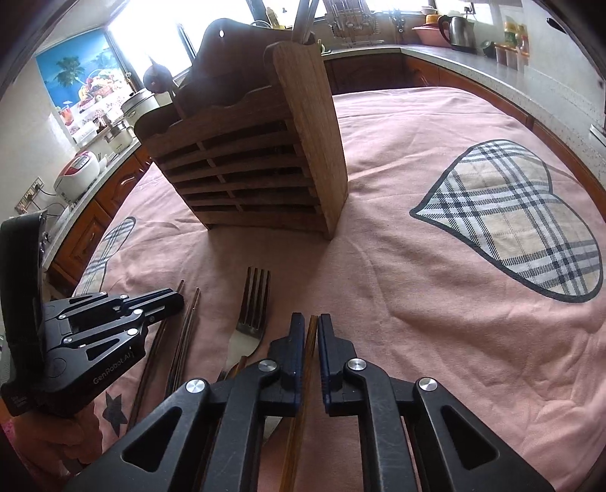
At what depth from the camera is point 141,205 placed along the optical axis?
344 millimetres

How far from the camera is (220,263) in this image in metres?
0.19

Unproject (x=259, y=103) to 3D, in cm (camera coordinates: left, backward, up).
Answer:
(2.5, -9.7, 8.0)

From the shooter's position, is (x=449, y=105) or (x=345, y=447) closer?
(x=345, y=447)

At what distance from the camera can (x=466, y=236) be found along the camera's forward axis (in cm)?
13.8

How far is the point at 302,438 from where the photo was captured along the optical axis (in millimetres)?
95

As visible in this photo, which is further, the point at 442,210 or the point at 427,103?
the point at 427,103

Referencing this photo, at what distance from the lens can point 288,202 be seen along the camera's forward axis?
0.16m

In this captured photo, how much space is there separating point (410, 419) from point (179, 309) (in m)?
0.18

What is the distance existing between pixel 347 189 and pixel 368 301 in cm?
10.4

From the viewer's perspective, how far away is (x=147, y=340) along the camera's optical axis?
16.3 centimetres

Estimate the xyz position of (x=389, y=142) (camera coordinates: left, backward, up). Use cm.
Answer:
(-9.3, -23.2, 13.4)

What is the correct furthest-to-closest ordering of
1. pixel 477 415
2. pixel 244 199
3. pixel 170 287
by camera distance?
pixel 170 287 > pixel 244 199 > pixel 477 415

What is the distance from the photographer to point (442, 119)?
24.2cm

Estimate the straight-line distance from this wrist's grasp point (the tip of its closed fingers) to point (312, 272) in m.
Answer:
0.04

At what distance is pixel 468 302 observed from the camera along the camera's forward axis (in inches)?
4.45

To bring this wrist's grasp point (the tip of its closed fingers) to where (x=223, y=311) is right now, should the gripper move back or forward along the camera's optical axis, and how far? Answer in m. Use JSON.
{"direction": "forward", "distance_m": 0.031}

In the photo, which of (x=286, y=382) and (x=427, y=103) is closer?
(x=286, y=382)

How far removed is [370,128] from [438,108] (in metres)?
0.14

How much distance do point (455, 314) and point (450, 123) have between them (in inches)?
10.65

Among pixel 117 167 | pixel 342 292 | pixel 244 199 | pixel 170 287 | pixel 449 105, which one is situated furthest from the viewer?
pixel 117 167

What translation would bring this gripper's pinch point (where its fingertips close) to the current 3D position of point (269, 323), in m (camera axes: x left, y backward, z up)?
(0.026, -0.017, -0.005)

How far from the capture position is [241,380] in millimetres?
70

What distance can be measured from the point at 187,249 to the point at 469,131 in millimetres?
362

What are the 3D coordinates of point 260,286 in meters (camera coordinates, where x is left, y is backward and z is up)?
(0.031, -0.151, -0.018)

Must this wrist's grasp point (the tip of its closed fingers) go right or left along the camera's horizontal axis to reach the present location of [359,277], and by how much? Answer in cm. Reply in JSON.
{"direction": "right", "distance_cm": 3.2}

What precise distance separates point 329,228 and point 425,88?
422 mm
